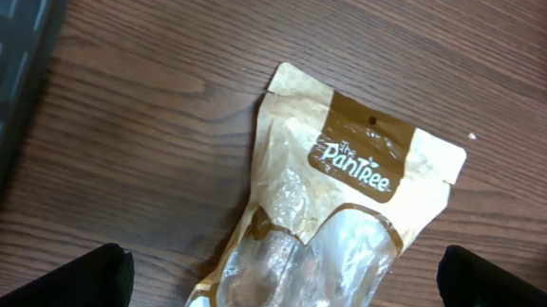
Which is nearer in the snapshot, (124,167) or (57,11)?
(57,11)

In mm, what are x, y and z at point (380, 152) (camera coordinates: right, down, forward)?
(77, -1, 221)

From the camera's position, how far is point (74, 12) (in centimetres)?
19.7

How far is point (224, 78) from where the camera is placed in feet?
0.713

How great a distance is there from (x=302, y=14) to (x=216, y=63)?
0.071 metres

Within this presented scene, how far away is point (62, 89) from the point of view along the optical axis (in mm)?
200

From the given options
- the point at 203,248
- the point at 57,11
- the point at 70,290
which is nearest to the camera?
the point at 70,290

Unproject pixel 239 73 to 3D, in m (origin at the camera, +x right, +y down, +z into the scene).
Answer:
(-0.024, -0.057, 0.219)

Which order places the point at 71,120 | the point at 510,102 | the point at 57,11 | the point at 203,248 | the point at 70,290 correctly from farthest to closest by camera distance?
the point at 510,102 → the point at 203,248 → the point at 71,120 → the point at 57,11 → the point at 70,290

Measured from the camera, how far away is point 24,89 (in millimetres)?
165

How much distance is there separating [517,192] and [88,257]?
12.90 inches

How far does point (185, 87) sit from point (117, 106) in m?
0.047

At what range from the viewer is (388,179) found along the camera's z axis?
22.1cm

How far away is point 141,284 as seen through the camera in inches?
8.75

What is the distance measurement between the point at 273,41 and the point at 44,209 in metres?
0.194

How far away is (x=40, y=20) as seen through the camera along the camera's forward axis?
0.154 metres

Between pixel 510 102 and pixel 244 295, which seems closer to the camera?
pixel 244 295

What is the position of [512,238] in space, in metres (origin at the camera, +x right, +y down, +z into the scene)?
(0.217, 0.077, 0.275)

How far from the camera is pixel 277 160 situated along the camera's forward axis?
0.666ft

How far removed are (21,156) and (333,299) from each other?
9.11 inches

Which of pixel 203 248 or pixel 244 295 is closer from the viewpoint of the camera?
pixel 244 295

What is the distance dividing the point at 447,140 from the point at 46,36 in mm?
288

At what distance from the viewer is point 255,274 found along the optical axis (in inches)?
8.08
